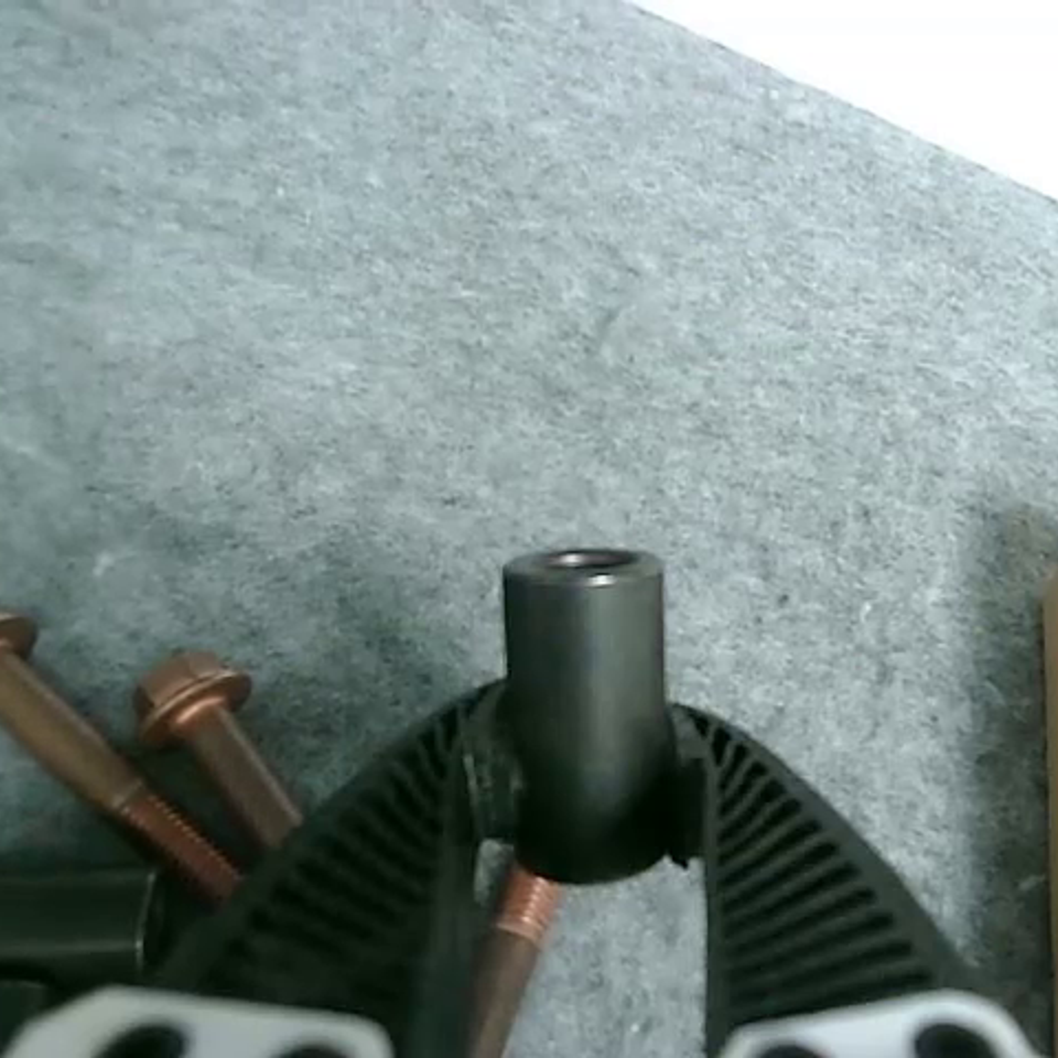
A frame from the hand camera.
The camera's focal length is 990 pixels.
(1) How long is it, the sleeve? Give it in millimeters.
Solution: 39 mm
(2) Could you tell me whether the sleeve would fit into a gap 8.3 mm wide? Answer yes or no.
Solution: No
